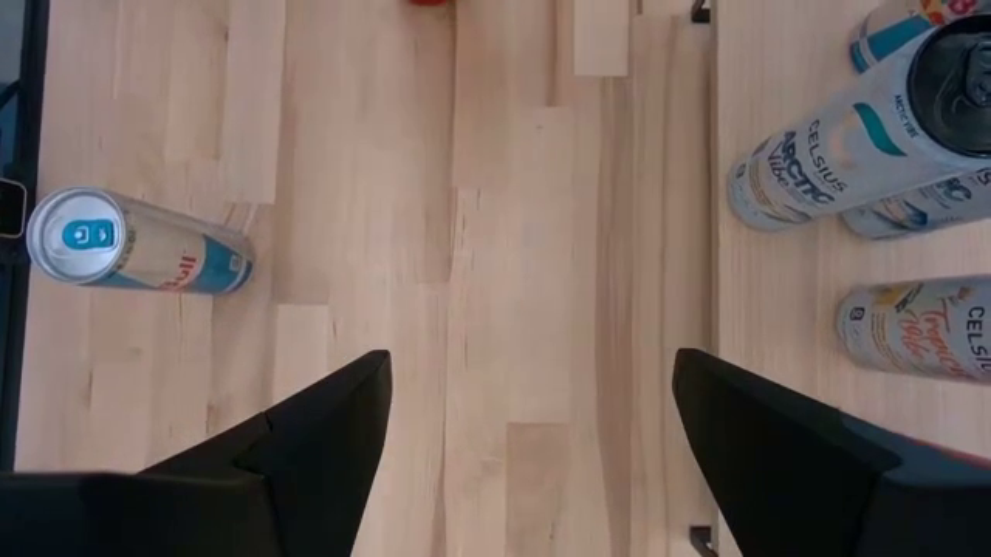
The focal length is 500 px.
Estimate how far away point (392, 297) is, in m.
0.383
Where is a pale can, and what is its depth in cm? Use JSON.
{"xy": [914, 325], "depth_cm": 26.4}
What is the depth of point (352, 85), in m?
0.394
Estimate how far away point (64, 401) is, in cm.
38.3
